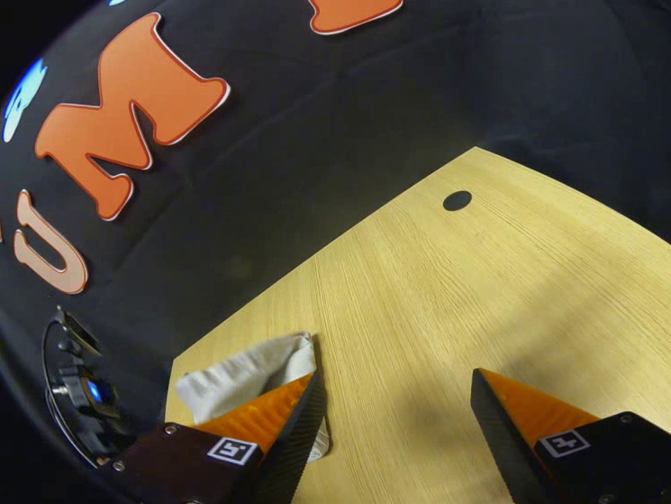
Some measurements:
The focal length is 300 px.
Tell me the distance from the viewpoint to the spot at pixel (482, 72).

Around 39.2 centimetres.

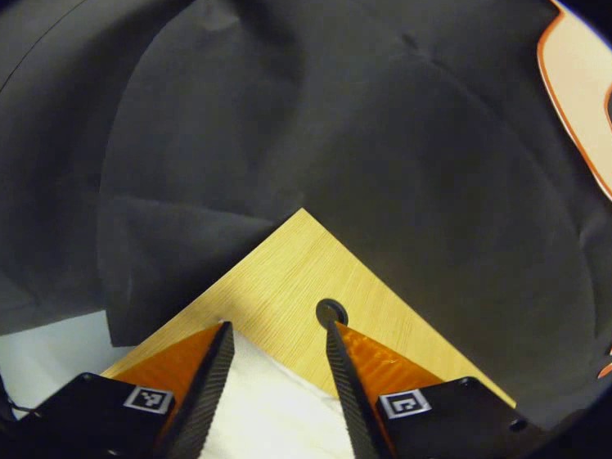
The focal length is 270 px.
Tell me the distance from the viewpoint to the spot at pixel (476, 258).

Around 35.0 centimetres.

